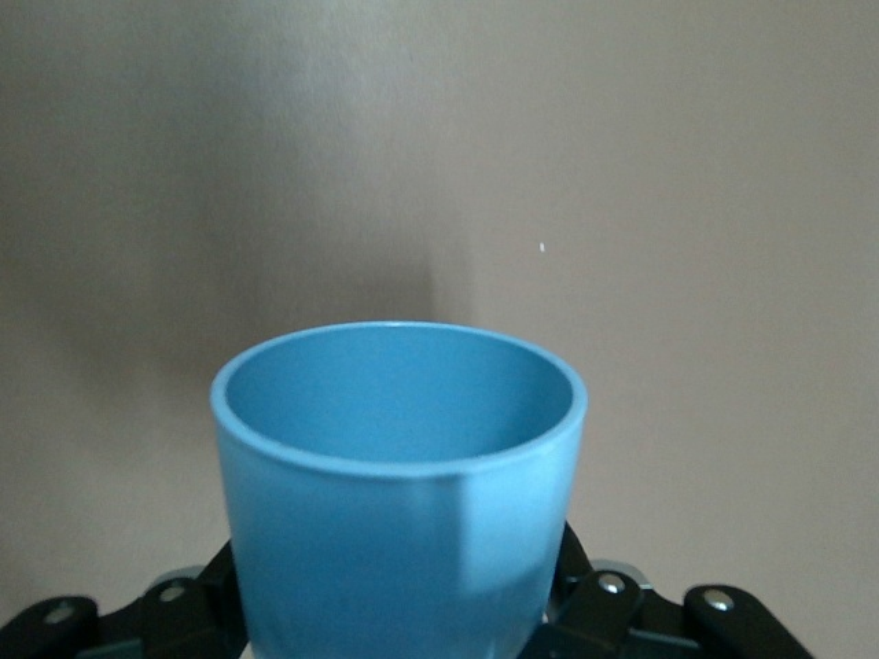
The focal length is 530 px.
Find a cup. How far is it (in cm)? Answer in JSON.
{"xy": [397, 508], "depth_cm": 8.8}
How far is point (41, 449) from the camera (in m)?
0.171
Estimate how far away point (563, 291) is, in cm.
21.0
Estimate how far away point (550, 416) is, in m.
0.131
